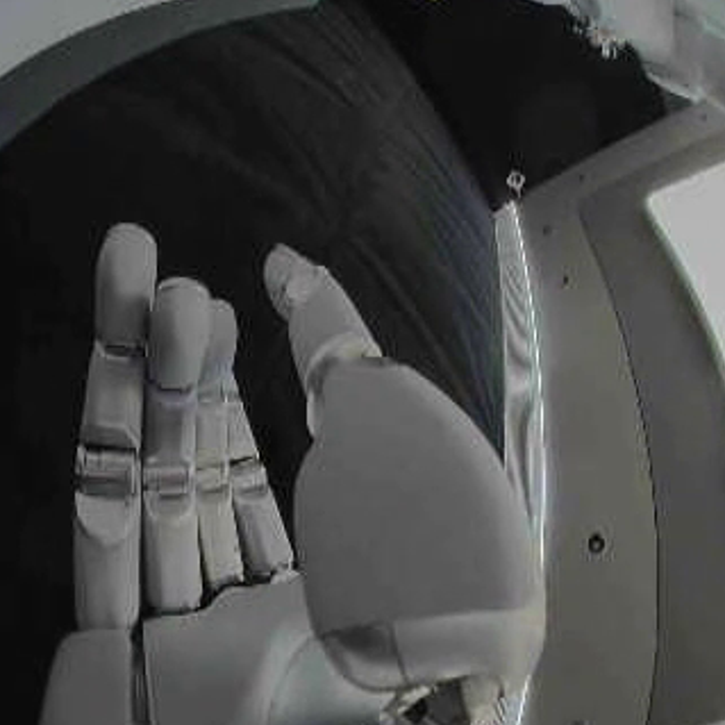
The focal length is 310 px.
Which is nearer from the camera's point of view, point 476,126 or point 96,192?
point 96,192

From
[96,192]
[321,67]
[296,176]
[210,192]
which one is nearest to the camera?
[96,192]

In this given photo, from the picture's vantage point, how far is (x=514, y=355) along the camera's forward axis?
2.01 meters

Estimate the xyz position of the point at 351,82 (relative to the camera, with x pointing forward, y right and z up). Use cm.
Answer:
(137.0, -0.4, 115.5)

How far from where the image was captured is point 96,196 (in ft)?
1.46

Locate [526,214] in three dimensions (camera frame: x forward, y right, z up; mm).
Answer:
(2497, 1481, 1053)

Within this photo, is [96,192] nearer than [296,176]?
Yes

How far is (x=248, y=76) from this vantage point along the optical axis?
867mm

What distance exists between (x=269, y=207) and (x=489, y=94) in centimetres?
241.1

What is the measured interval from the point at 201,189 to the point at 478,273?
5.809 ft

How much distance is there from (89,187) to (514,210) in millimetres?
3075

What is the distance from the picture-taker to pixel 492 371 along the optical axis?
182.8cm

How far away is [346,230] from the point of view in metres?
1.05

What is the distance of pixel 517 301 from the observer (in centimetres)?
220.0

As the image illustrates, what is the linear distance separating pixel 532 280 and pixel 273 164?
2.03 meters

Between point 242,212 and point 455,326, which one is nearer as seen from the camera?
point 242,212

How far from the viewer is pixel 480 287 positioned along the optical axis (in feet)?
6.46

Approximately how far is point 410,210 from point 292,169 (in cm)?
70.8

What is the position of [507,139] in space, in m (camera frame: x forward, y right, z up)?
(2.374, 1.333, 1.562)

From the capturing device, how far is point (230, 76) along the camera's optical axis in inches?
31.69

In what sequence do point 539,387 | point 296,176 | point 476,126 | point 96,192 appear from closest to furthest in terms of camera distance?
point 96,192, point 296,176, point 539,387, point 476,126

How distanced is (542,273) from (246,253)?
2.17 meters

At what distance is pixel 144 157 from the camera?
54.4 centimetres
